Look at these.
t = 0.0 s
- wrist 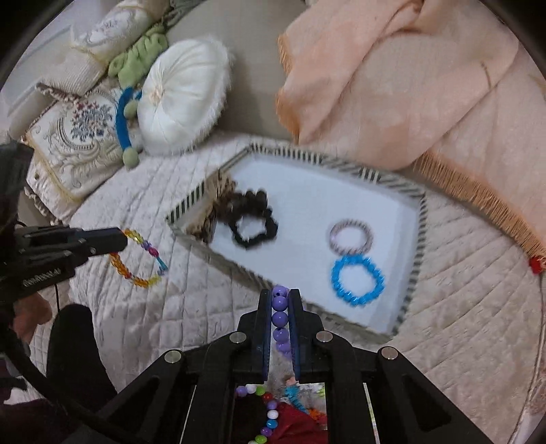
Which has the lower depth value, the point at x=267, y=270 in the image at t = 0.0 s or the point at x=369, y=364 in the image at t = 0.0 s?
The point at x=369, y=364 in the image at t = 0.0 s.
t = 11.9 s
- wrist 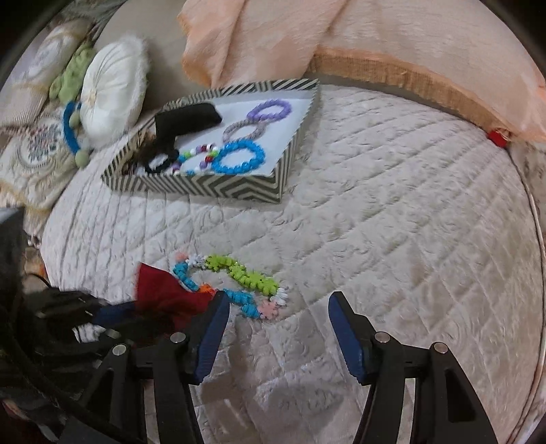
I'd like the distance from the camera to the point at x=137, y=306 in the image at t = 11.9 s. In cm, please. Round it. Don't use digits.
Thirteen centimetres.
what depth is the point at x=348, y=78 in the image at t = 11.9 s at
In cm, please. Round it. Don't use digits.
Twenty-six centimetres.
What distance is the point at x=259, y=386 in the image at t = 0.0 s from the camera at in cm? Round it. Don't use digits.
Fifteen centimetres.
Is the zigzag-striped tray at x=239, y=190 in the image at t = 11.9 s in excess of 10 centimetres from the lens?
Yep.
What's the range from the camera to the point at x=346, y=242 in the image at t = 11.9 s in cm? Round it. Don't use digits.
Sixteen centimetres.
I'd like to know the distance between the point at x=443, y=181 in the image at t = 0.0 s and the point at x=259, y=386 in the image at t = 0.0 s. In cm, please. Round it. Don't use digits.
Thirty-nine centimetres.
